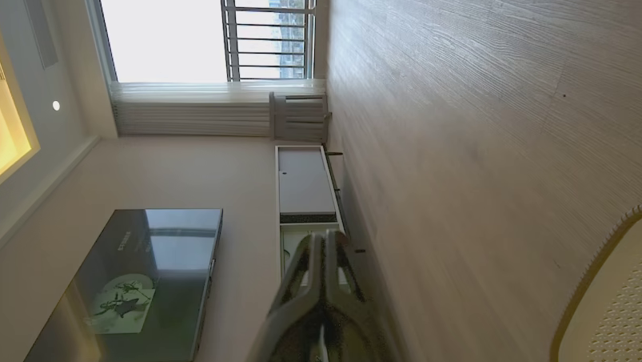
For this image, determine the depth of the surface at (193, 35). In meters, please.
Roughly 4.032 meters.
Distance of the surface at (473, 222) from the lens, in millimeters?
1004 millimeters from the camera.
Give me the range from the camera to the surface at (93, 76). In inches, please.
It's roughly 151.4 inches from the lens.
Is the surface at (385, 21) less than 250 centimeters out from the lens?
yes
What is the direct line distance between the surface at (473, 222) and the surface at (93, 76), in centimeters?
Close to 403.7 centimeters.
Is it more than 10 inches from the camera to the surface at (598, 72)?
yes
